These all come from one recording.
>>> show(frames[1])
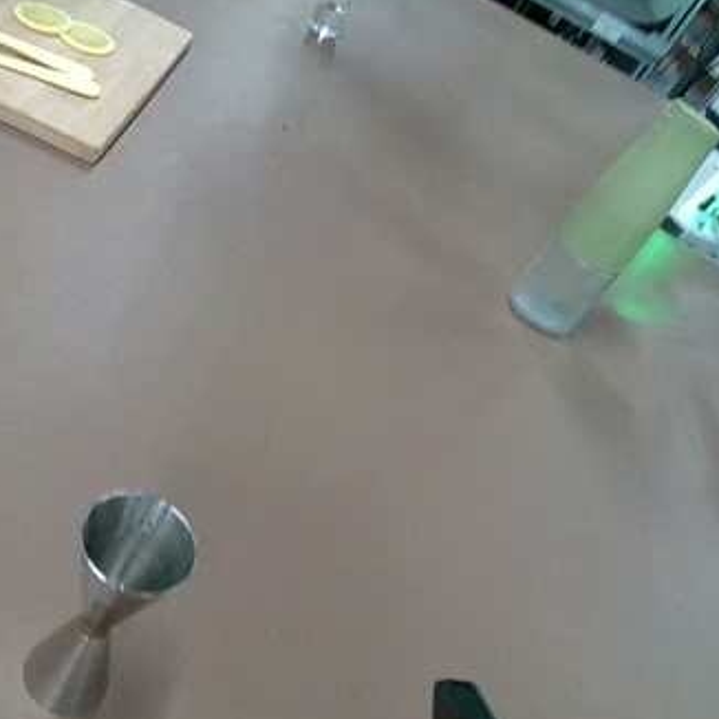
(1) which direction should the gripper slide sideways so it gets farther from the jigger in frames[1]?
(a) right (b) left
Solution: a
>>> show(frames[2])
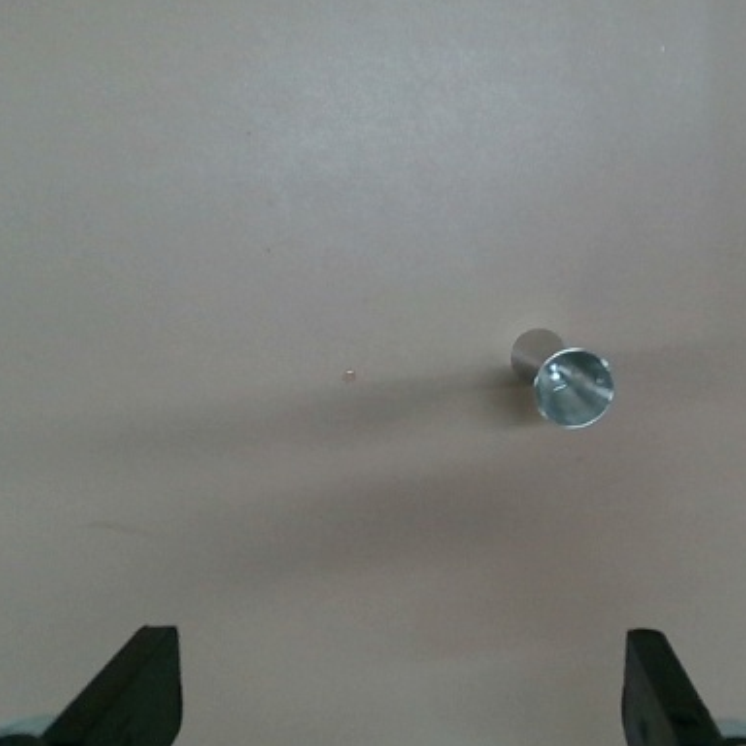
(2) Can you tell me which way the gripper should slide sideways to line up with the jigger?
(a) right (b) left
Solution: a
